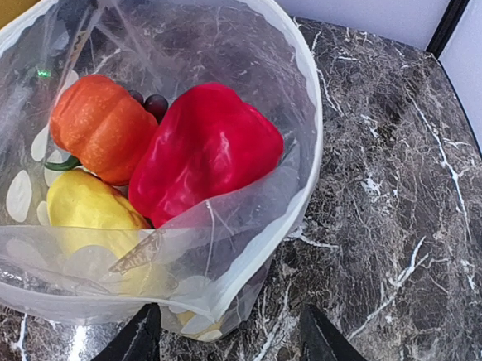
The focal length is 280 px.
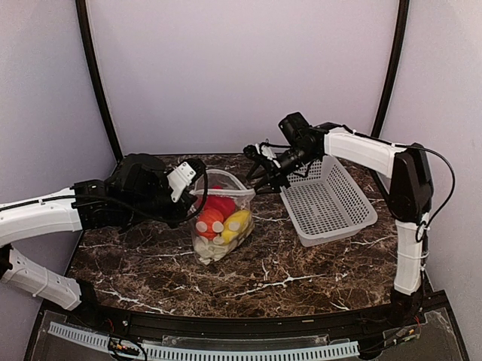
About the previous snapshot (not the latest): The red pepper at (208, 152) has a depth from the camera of 134 mm.
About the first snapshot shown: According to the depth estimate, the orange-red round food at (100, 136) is 141 mm from the camera.
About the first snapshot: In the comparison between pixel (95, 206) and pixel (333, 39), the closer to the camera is pixel (95, 206).
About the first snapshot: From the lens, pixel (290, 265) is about 275 mm away.
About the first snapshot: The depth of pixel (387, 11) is 514 mm.
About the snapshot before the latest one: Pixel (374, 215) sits 308 mm from the camera.
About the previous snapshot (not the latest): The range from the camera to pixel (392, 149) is 359 mm.
